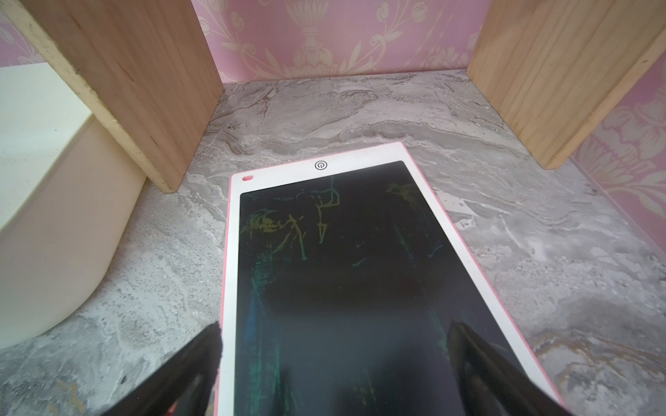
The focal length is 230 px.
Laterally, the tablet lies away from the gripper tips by 1.5 cm to the right.
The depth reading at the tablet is 17.5 cm.
